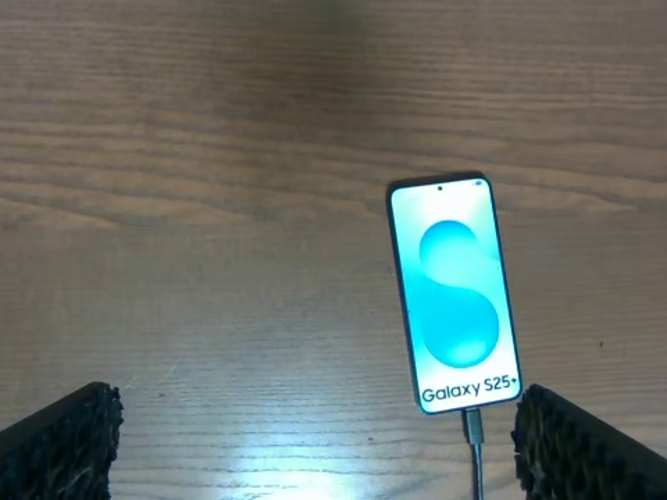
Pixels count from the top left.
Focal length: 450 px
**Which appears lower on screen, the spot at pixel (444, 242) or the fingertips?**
The fingertips

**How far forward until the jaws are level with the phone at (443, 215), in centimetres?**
22.1 cm

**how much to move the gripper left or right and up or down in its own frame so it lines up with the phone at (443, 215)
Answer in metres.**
Right 0.085 m, down 0.044 m

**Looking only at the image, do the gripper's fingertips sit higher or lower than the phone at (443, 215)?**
Lower

